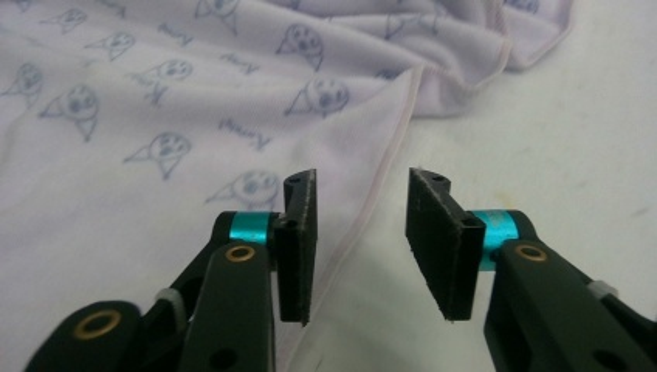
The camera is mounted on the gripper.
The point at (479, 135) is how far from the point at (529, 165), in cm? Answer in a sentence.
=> I'd say 2.6 cm.
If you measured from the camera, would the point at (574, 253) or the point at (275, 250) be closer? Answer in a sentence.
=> It looks like the point at (275, 250) is nearer.
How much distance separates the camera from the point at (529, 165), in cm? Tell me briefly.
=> 15.4 cm from the camera.
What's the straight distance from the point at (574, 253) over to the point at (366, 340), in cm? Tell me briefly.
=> Just about 8.8 cm.
